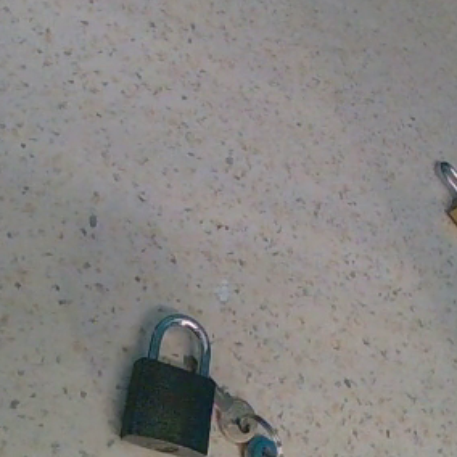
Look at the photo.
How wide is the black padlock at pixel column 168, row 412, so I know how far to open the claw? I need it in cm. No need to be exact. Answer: 3 centimeters
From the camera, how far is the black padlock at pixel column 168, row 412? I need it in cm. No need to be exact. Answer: 22 centimeters
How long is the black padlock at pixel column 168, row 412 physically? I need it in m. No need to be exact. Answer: 0.05 meters
